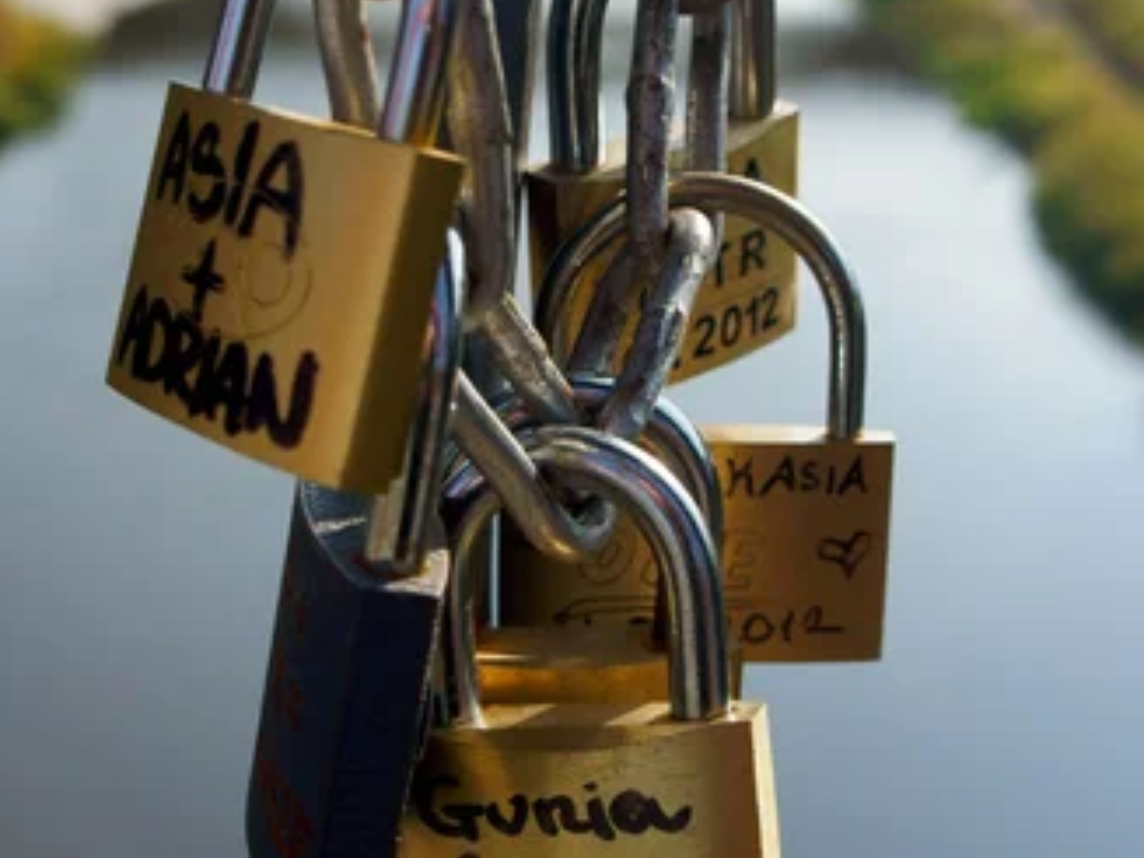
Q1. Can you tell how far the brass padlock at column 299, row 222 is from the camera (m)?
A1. About 0.343 metres.

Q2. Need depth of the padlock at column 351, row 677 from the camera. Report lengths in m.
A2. About 0.359 metres.

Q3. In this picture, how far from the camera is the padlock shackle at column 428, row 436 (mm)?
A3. About 360 millimetres.

